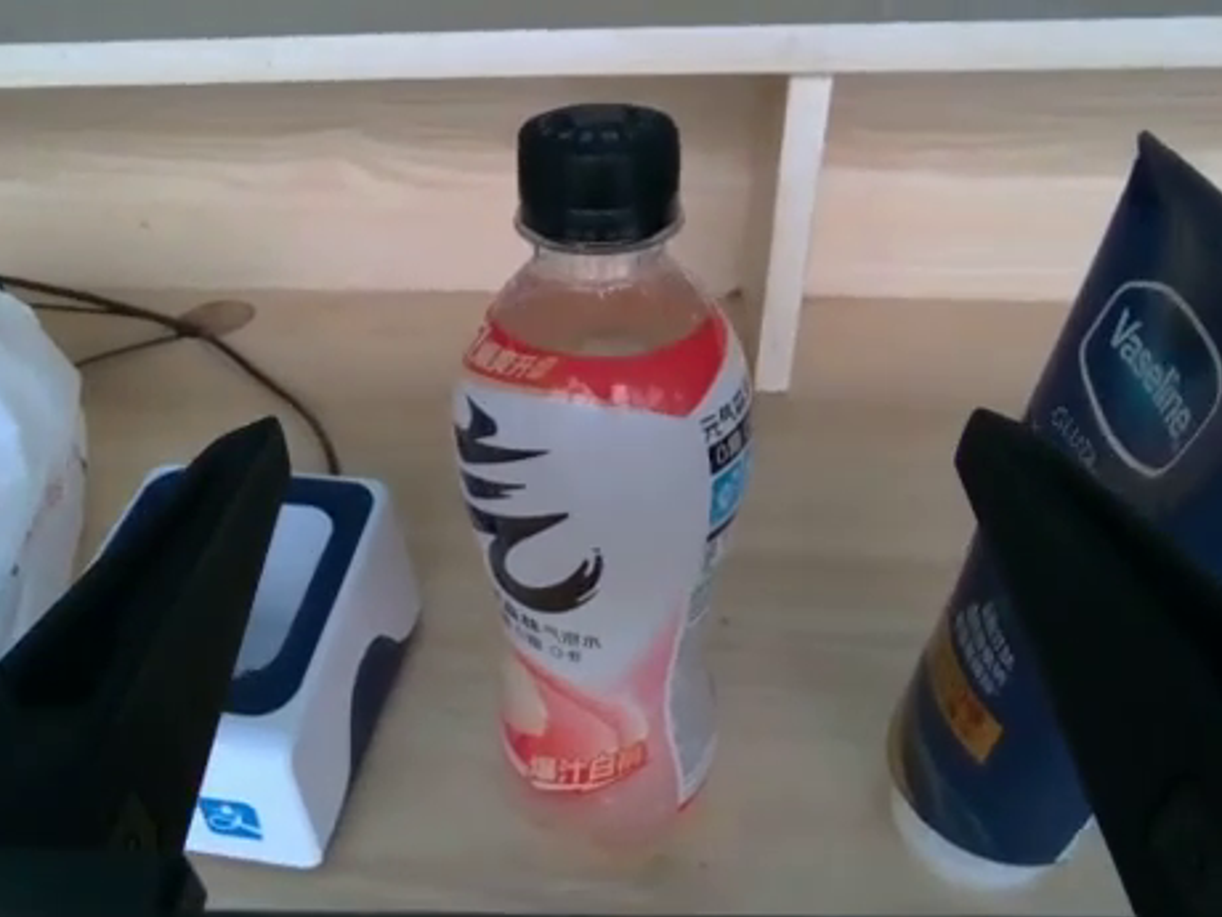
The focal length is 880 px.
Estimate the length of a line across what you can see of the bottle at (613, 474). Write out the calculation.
Physical size ≈ 6.0 cm
Edges: (460, 474), (747, 474)
Size in pixels = 747 − 460 = 287 px
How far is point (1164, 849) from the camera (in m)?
0.082
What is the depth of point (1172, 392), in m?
0.164
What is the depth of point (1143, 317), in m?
0.175
